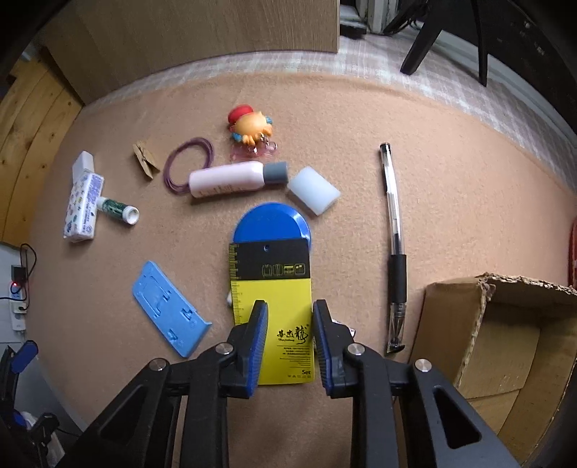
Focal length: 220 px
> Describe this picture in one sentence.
A black two-fingered gripper reaches over a brown surface scattered with small items, including a yellow and black pad, a blue disc, a pen and a hair tie, with an open cardboard box at the lower right.
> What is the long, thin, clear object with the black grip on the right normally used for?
It is a pen, used for writing.
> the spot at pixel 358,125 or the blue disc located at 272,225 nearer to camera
the blue disc located at 272,225
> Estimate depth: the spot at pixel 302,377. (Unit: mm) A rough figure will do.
130 millimetres
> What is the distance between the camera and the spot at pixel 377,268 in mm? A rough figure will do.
148 millimetres
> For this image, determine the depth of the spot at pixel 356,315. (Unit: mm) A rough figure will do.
145 millimetres
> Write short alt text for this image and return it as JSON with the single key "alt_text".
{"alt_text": "Black robot gripper above a brown surface with assorted small objects and an open cardboard box"}
